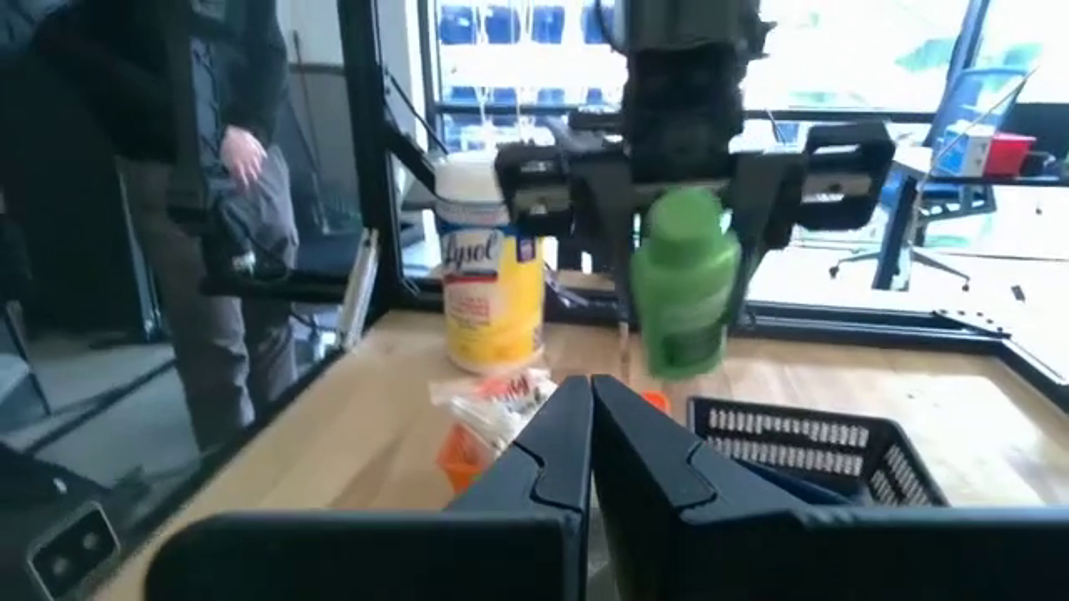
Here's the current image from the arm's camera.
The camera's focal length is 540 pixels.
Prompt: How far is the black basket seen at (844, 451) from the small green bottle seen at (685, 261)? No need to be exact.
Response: 0.33 metres

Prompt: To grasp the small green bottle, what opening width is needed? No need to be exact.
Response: 0.04 metres

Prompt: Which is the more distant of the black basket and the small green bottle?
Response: The black basket

